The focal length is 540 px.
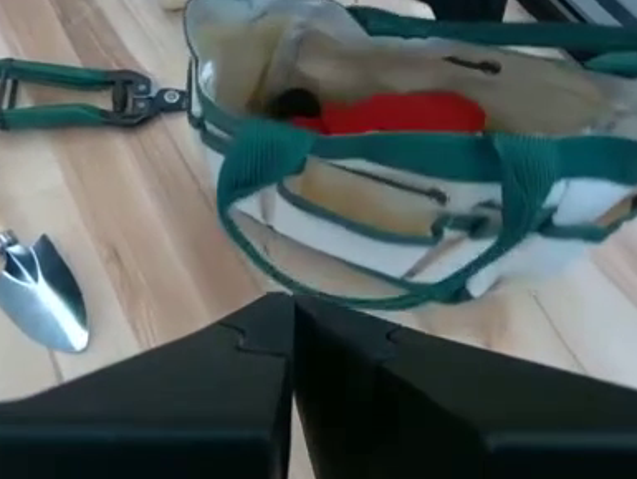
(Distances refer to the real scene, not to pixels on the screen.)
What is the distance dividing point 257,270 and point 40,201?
0.471ft

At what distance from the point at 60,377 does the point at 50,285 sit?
0.168 ft

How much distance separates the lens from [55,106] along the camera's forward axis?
1.089ft

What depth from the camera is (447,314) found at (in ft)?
1.128

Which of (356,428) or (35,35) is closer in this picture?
(356,428)

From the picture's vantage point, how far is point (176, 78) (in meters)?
0.378

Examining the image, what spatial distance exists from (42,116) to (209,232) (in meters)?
0.135

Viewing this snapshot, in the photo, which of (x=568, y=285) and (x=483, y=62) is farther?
(x=568, y=285)

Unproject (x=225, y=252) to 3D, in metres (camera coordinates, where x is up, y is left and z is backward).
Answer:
(-0.008, 0.058, -0.330)

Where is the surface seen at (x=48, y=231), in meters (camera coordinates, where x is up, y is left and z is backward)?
(0.005, 0.165, -0.310)

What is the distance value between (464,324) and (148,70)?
0.275 metres

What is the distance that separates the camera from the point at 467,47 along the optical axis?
8.91 inches

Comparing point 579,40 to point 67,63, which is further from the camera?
point 67,63

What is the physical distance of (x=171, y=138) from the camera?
0.356 m

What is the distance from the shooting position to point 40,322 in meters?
0.285

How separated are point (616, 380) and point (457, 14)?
0.234 meters

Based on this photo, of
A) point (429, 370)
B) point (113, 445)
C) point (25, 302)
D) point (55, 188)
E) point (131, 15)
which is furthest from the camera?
point (131, 15)

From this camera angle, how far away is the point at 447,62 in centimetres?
23.0

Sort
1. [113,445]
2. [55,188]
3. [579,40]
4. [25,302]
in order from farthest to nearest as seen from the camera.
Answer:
1. [55,188]
2. [25,302]
3. [579,40]
4. [113,445]

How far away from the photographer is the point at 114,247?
1.036 feet

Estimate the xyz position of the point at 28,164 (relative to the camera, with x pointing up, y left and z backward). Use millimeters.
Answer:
(48, 188, -325)

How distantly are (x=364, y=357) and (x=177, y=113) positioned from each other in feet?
1.087

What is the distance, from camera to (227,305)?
317mm
